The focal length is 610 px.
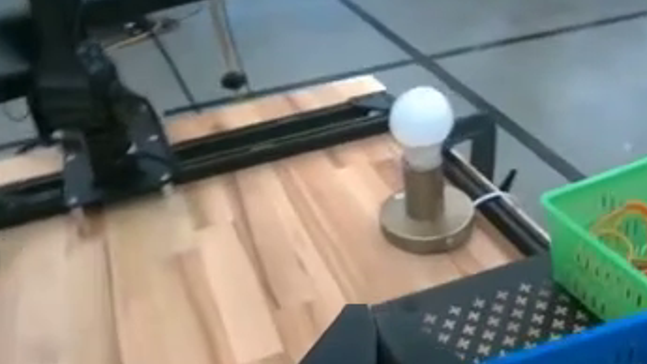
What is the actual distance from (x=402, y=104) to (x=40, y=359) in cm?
39.8

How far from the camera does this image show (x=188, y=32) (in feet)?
12.378

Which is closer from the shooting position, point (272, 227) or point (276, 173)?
point (272, 227)

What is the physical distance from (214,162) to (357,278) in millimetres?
272

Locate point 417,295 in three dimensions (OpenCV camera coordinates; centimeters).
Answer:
(5.7, 6.9, 36.5)

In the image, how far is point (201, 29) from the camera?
3819 mm

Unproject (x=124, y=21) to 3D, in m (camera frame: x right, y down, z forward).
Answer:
(-0.331, -0.265, 1.030)

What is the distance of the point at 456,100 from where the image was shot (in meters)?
2.742

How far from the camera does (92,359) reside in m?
0.522

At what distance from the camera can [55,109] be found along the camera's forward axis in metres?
0.656

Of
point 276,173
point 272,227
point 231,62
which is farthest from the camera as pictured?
point 231,62

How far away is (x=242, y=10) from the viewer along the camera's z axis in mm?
4027

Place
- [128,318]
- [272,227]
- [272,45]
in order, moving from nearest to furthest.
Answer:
1. [128,318]
2. [272,227]
3. [272,45]

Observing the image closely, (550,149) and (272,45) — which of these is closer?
(550,149)

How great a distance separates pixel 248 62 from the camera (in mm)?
3304

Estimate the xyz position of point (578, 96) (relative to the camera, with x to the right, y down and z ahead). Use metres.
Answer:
(1.117, -0.370, 2.695)

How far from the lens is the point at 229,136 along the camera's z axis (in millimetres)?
814

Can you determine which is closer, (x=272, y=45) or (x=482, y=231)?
(x=482, y=231)

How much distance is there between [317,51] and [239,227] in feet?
9.159

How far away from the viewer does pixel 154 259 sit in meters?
0.633

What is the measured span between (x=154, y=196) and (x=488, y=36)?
2.937 metres

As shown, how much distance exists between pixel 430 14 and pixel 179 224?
332.1 centimetres

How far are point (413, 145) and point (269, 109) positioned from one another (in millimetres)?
364
